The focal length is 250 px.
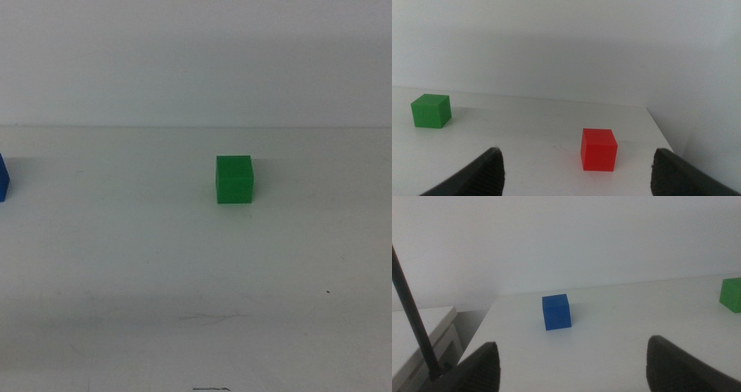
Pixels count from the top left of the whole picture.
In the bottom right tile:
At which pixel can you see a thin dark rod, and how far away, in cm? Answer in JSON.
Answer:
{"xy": [414, 313], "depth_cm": 42.7}

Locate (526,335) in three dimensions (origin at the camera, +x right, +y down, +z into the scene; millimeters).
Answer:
(-77, 81, 482)

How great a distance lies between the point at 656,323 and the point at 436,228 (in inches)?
21.26

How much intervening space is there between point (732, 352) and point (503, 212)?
0.526m

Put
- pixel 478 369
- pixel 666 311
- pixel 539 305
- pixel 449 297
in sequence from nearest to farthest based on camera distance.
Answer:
pixel 478 369
pixel 666 311
pixel 539 305
pixel 449 297

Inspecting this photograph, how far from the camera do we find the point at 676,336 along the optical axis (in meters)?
0.429

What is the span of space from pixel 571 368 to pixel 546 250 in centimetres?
33.1

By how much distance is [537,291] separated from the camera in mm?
670

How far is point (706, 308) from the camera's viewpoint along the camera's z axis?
50.3 cm

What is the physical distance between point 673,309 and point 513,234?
40.2 centimetres

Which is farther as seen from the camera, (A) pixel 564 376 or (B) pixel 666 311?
(B) pixel 666 311

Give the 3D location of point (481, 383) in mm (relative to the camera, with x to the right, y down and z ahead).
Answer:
(-33, 35, 97)

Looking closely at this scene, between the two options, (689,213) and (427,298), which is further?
(427,298)

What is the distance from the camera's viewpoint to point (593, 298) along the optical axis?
0.607 meters

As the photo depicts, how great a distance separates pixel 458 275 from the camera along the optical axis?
2.123 ft

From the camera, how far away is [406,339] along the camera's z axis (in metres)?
0.507

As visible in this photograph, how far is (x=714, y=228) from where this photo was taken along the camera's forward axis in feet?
1.968

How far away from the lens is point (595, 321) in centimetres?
50.3
